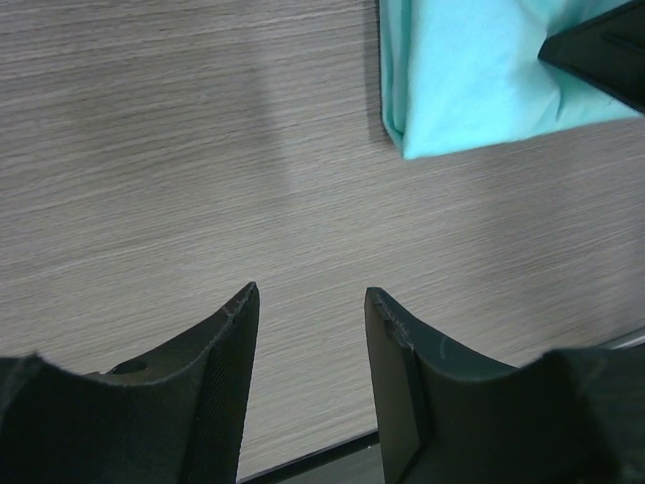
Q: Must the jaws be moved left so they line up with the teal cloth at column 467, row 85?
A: no
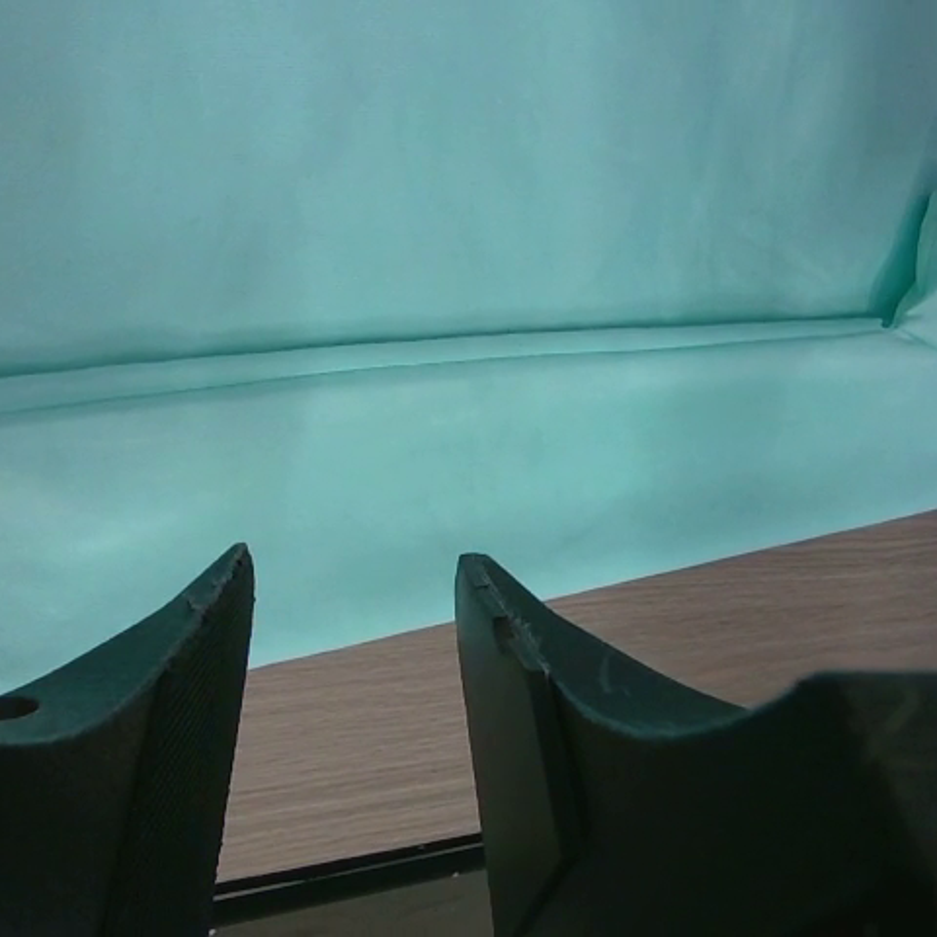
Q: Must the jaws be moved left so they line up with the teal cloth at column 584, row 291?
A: no
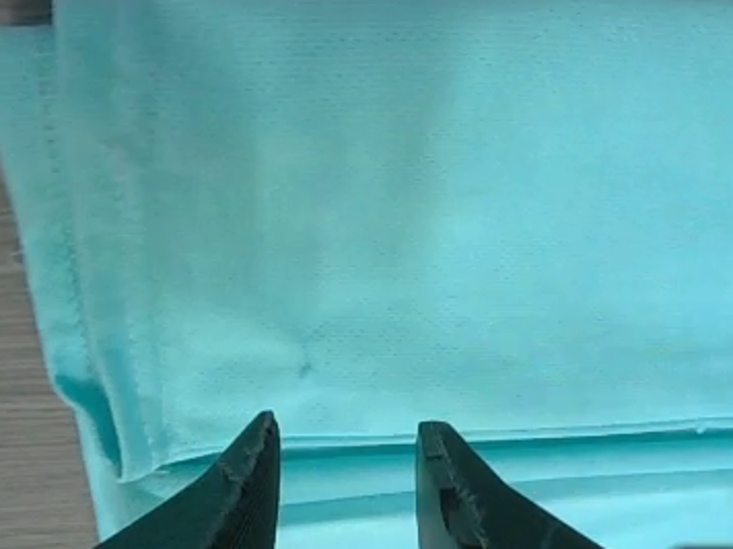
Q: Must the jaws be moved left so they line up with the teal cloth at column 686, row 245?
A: no
